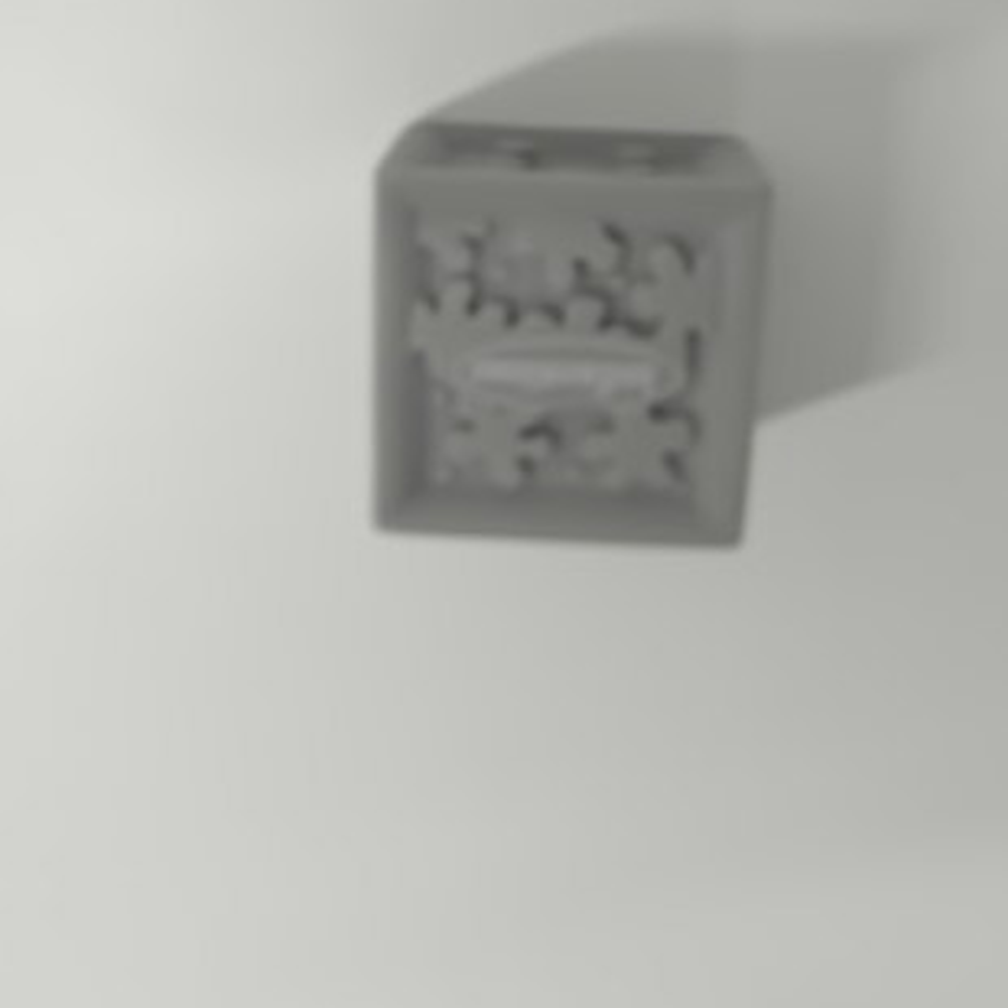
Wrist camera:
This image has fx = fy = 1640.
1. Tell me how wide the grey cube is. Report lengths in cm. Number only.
5.3
